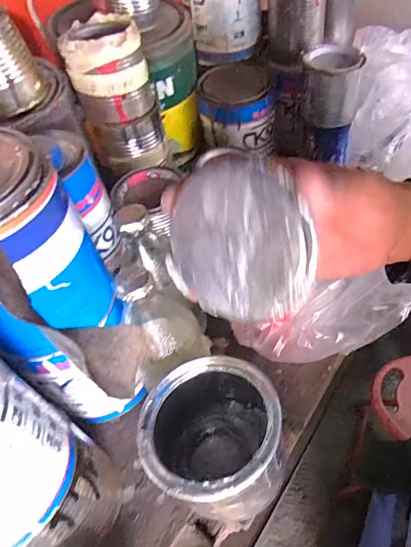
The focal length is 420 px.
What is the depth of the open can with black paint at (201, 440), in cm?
32.9
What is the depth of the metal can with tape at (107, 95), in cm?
43.6
